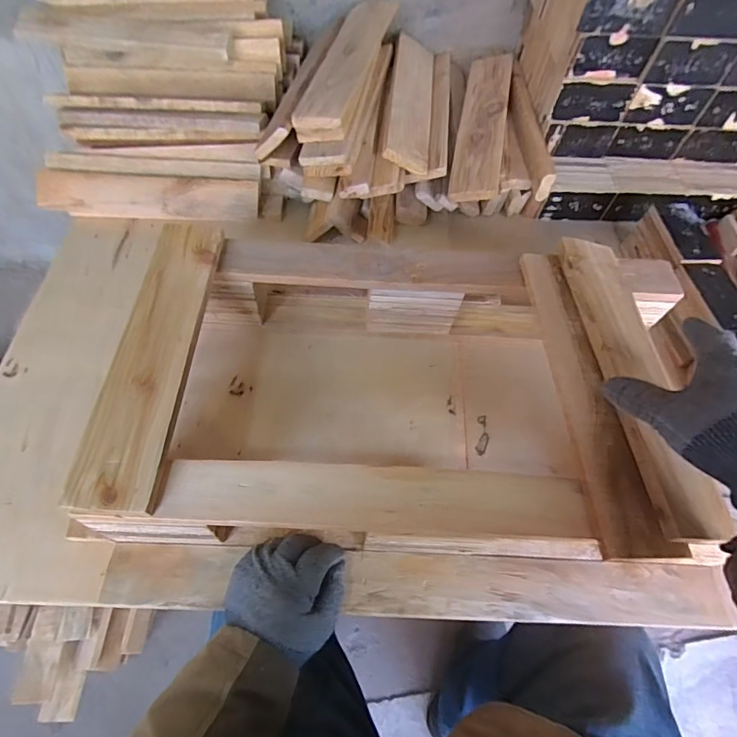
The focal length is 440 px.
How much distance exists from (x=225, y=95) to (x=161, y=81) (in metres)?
0.116

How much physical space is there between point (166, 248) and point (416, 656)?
939mm

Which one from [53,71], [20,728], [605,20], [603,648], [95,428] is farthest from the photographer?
[53,71]

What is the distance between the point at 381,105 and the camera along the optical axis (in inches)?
29.68

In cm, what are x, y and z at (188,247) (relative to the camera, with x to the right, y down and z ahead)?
(-21.8, -14.6, 53.2)

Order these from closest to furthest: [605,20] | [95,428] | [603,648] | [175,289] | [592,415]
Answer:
[95,428] < [592,415] < [175,289] < [603,648] < [605,20]

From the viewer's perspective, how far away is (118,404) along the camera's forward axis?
16.16 inches

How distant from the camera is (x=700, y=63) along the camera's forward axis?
669 mm

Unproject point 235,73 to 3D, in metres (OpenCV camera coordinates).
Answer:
(-0.233, -0.514, 0.781)

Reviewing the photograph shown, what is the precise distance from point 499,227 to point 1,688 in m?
1.331

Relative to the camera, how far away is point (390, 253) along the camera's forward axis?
22.27 inches

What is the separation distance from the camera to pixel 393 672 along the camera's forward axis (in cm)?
92.5

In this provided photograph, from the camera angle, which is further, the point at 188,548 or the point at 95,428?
the point at 188,548

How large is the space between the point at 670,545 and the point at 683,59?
68.7 centimetres

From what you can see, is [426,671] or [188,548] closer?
[188,548]

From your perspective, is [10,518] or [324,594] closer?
[324,594]

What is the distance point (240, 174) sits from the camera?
75.1 cm

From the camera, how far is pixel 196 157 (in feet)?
2.485

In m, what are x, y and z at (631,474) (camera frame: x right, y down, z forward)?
(0.242, 0.098, 0.412)

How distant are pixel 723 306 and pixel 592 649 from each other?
474 millimetres

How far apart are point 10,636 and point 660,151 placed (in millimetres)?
1457

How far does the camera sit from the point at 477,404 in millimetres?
595

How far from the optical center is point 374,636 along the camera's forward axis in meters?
0.950
